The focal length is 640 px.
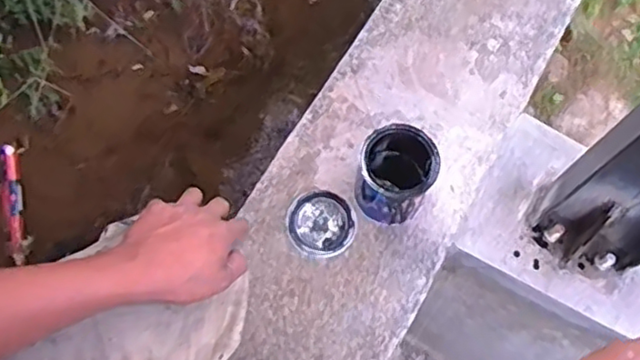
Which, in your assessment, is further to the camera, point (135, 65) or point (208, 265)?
point (135, 65)

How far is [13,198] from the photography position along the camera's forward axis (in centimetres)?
168.1

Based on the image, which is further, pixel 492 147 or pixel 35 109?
pixel 35 109

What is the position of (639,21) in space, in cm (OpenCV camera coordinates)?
(89.9, -44.6, 179.2)

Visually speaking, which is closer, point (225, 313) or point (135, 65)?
point (225, 313)

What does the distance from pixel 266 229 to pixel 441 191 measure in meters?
0.28

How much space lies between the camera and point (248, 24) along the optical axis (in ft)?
6.21

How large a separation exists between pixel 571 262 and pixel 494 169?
0.18 metres

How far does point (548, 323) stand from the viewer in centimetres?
105.6

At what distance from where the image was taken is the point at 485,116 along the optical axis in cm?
103.7

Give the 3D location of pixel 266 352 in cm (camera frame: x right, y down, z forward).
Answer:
(-7.5, 24.1, 89.3)

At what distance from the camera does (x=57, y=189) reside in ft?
5.68

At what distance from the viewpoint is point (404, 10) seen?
43.47 inches

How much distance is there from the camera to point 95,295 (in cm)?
52.7

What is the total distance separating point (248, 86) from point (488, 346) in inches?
39.55

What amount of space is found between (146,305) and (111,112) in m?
1.33

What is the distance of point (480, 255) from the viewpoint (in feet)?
3.13

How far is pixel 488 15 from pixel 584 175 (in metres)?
0.42

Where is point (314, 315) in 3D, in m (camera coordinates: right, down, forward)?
(-0.008, 0.194, 0.914)

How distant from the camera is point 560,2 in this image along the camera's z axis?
1119 millimetres

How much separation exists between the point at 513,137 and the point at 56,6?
125.0cm

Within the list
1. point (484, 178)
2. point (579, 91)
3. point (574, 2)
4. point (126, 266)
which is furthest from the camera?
point (579, 91)

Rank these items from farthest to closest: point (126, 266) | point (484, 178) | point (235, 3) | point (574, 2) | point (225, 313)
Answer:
1. point (235, 3)
2. point (574, 2)
3. point (484, 178)
4. point (225, 313)
5. point (126, 266)
